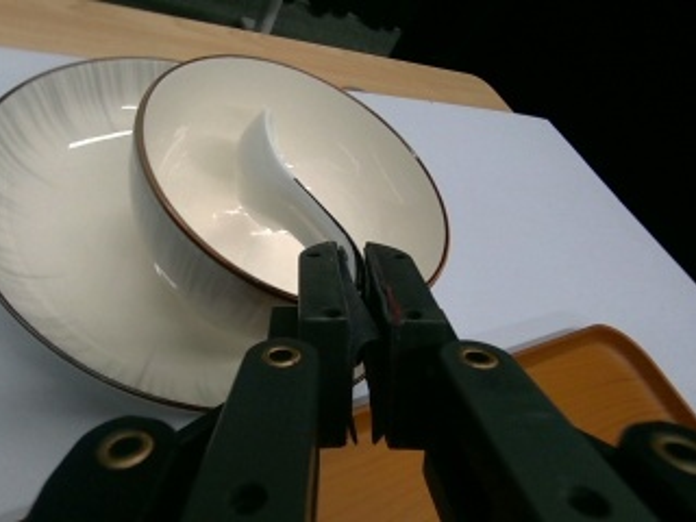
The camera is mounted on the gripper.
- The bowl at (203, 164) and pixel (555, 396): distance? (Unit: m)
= 0.216
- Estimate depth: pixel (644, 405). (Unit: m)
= 0.299
